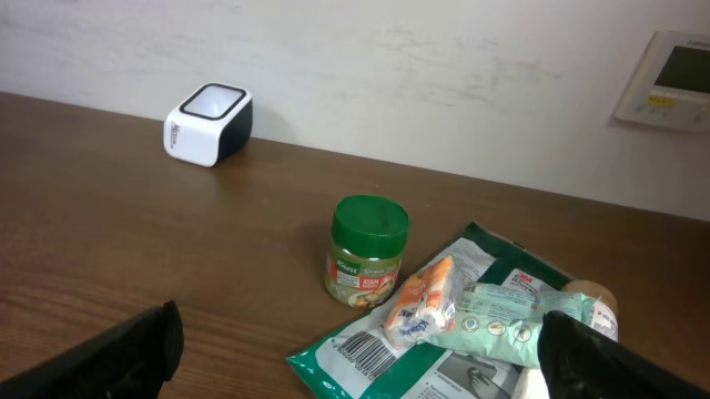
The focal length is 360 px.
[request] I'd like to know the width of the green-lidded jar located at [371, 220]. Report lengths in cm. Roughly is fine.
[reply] 6 cm
